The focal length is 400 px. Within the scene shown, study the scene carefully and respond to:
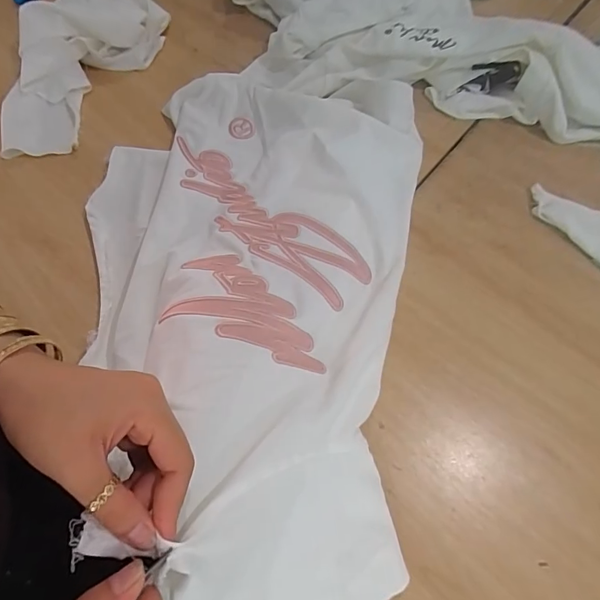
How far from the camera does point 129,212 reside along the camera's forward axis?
439 mm

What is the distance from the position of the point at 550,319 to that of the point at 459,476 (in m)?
0.192

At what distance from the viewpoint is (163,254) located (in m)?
0.419

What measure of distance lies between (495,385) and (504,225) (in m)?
0.196

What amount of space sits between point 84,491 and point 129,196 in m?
0.346

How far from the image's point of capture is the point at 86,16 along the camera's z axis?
509mm

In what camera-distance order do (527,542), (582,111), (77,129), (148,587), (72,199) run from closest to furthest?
(148,587)
(527,542)
(72,199)
(77,129)
(582,111)

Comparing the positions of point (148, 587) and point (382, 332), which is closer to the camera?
point (148, 587)

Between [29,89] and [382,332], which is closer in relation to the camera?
[382,332]

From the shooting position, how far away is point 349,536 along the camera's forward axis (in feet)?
1.048

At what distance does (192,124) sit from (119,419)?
1.399ft

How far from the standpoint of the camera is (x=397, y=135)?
50.2 centimetres

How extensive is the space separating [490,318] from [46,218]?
1.660ft

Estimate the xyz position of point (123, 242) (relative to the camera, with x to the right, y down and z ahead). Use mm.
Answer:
(-201, -66, 429)

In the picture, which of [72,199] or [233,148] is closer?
[72,199]

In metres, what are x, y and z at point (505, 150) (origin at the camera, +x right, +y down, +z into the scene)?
(0.264, -0.200, 0.546)

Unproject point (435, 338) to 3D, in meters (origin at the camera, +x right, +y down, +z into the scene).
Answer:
(0.133, 0.035, 0.437)

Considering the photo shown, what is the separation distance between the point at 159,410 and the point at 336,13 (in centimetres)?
58.9

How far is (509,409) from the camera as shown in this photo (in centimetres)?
41.8

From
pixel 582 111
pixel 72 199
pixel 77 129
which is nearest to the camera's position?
pixel 72 199

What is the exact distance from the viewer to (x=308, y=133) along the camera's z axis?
0.498 metres

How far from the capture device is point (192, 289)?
37.7 centimetres

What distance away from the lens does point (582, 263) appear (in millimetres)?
489
